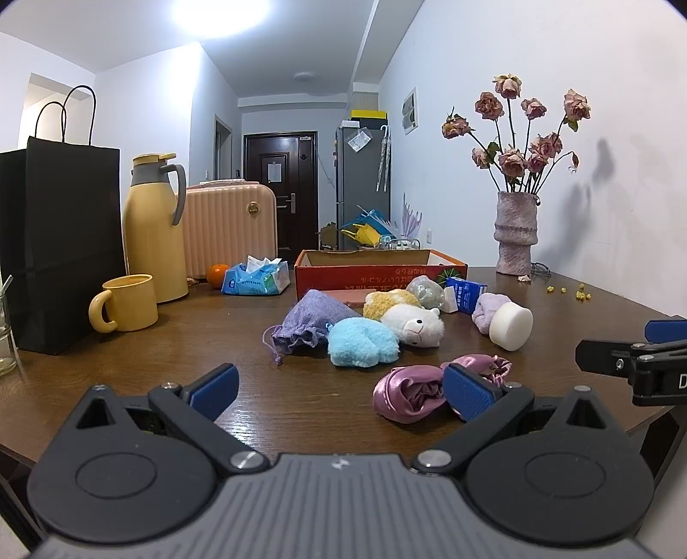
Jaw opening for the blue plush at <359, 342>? Looks like 8.2 centimeters.
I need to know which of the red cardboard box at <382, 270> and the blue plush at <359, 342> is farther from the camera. The red cardboard box sits farther back.
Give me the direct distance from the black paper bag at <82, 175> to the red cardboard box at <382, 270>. The distance is about 57.2 centimeters.
